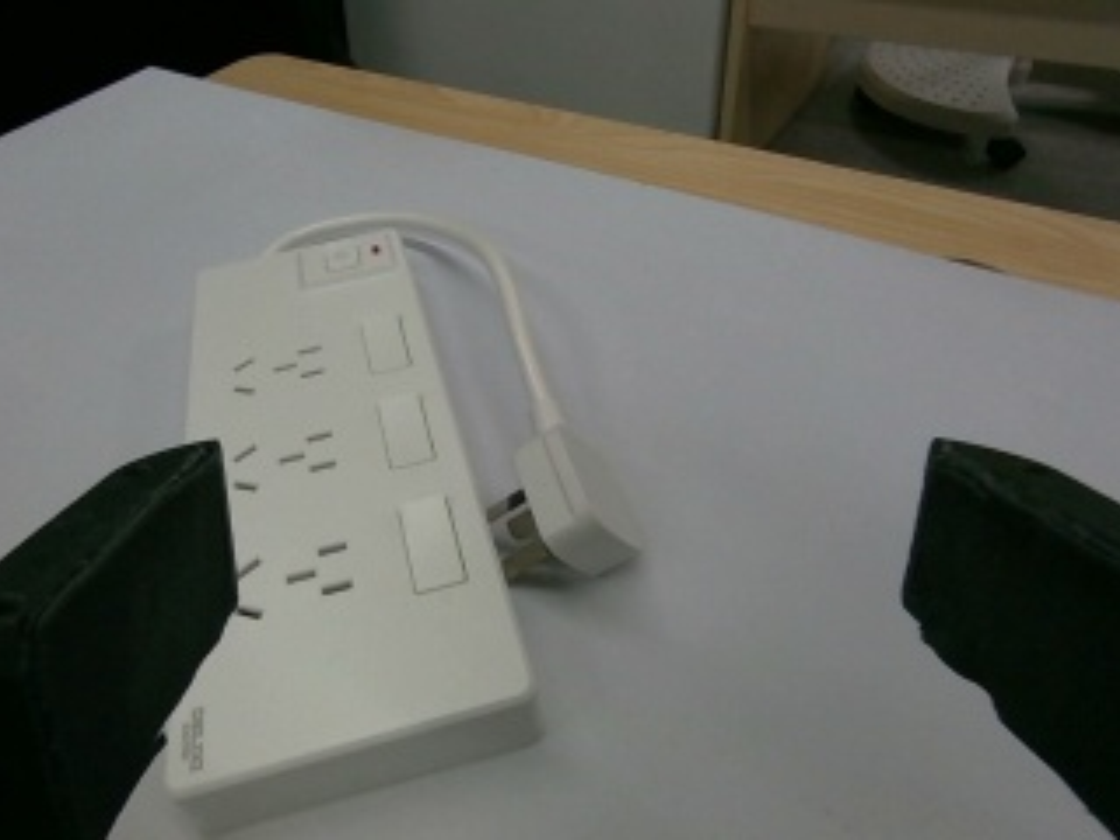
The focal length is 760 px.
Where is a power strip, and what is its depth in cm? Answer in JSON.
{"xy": [362, 691], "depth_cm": 17.6}
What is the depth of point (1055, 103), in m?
1.62
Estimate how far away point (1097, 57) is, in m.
1.08
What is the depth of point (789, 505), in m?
0.23
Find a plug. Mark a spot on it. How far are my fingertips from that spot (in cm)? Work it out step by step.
Where the fingertips would meet: at (563, 463), depth ≈ 11.2 cm
Plug: at (561, 519), depth ≈ 19.7 cm
Forward = object depth − fingertip depth = 19.7 − 11.2 = 8.5 cm
Right of the fingertips ≈ 0.6 cm
Down from the fingertips ≈ 1.9 cm
Distance = √(forward² + right² + down²) = √(8.5² + 0.6² + 1.9²) = 8.7 cm
